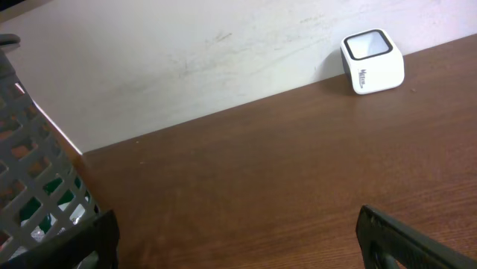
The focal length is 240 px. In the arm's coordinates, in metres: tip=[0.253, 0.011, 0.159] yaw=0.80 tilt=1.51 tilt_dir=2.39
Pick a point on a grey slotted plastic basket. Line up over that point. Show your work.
Grey slotted plastic basket: at (35, 164)
Where the gripper would land: below the picture
Gap right in the picture ≈ -0.207 m
Gap up in the picture ≈ 0.121 m
Picture right, in the arm's axes = (cos(yaw), sin(yaw)) = (cos(0.80), sin(0.80)) = (0.697, 0.717)
Picture up, in the arm's axes = (-sin(yaw), cos(yaw)) = (-0.717, 0.697)
Move = gap right × picture right + gap up × picture up = -0.207 × (0.697, 0.717) + 0.121 × (-0.717, 0.697) = (-0.231, -0.064) m
New position = tip + move = (0.253, 0.011) + (-0.231, -0.064) = (0.022, -0.053) m
Length of the move = √((-0.231)² + (-0.064)²) = 0.240 m
Lined up to begin with (within 0.02 m)? 0.240 ≥ 0.02, so no
